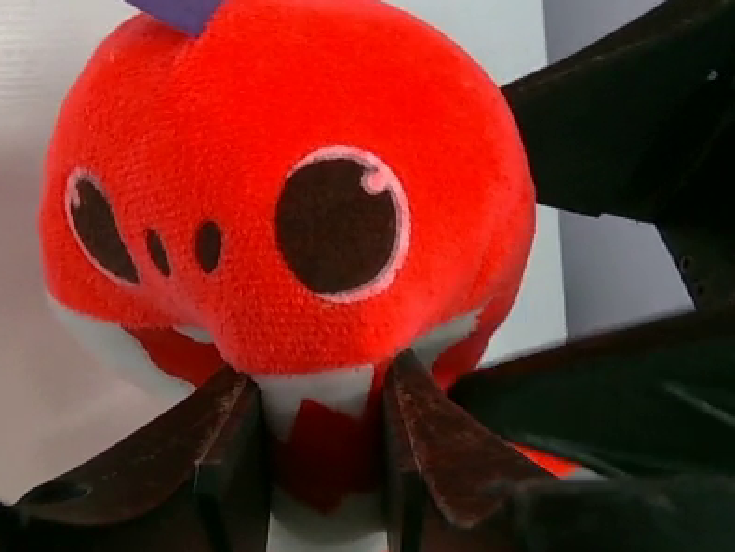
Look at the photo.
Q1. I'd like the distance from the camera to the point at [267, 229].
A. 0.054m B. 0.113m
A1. B. 0.113m

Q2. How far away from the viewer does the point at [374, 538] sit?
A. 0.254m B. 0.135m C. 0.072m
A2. B. 0.135m

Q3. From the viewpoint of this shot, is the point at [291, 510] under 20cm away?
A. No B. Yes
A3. B. Yes

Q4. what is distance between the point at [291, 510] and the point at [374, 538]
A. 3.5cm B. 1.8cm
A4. B. 1.8cm

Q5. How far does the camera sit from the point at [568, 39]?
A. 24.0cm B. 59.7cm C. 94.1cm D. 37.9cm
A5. B. 59.7cm

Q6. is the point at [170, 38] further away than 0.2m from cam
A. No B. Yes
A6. A. No

